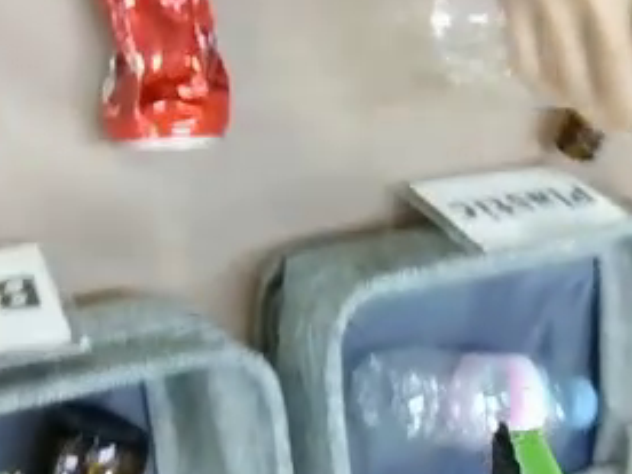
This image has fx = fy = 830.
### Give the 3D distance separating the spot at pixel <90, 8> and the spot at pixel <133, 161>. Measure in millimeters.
74 mm

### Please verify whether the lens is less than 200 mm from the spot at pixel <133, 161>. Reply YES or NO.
NO

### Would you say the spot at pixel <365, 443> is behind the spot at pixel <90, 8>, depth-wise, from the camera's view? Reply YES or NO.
YES

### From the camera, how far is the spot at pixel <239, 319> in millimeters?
416 mm

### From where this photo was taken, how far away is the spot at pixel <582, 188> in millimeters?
474 mm

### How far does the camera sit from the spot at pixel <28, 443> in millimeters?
364 mm

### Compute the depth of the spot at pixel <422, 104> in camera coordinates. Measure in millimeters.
453 mm

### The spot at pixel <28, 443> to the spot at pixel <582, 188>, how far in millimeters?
336 mm

